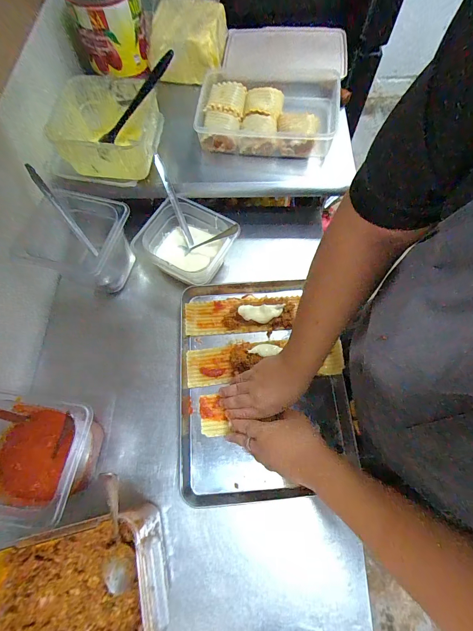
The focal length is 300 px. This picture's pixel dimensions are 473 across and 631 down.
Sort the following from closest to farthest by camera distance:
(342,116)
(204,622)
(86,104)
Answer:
(204,622), (86,104), (342,116)

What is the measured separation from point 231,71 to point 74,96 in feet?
1.097

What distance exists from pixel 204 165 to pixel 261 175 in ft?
0.398

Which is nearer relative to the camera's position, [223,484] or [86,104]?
[223,484]

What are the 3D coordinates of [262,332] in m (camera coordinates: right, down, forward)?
(0.053, 0.035, 0.617)

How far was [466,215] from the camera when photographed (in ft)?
0.717

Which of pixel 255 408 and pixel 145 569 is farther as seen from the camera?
pixel 255 408

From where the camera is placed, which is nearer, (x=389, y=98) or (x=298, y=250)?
(x=298, y=250)

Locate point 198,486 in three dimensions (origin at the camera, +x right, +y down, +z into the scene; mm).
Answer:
(-65, 289, 507)

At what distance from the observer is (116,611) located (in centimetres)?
36.4

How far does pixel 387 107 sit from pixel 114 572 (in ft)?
8.053

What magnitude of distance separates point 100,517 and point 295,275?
596 mm

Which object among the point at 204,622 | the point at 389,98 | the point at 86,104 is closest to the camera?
the point at 204,622

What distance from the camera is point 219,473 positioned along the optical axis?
52.3 cm

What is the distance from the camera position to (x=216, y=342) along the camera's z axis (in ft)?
2.004

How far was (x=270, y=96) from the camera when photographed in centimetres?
64.1

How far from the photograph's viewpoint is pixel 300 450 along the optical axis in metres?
0.409

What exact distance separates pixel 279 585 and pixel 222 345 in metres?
0.399

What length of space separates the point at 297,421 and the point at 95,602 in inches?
13.16

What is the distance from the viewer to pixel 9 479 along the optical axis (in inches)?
17.71

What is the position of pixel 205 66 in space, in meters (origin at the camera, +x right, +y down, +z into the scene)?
(-0.071, -0.564, 0.678)

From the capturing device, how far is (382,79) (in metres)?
1.719

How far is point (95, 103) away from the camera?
23.28 inches
